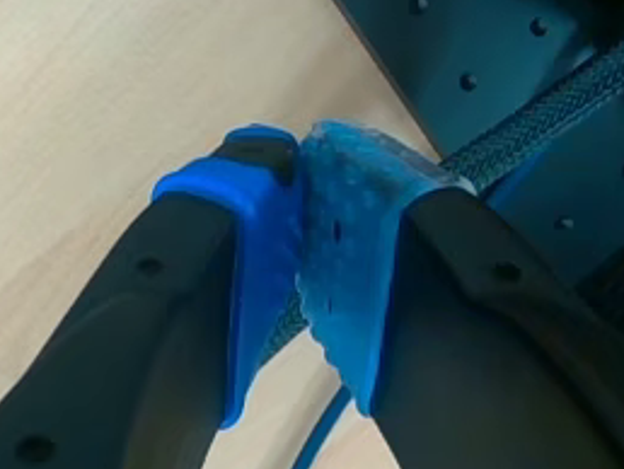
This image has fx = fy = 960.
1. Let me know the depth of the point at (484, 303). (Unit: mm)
roughly 91 millimetres
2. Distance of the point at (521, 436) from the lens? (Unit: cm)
roughly 8.7 centimetres
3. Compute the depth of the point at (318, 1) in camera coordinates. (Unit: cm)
roughly 30.3 centimetres
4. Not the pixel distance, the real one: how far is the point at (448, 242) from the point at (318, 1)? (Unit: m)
roughly 0.217 metres
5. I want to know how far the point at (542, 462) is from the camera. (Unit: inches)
roughly 3.3 inches
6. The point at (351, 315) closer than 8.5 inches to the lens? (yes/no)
yes
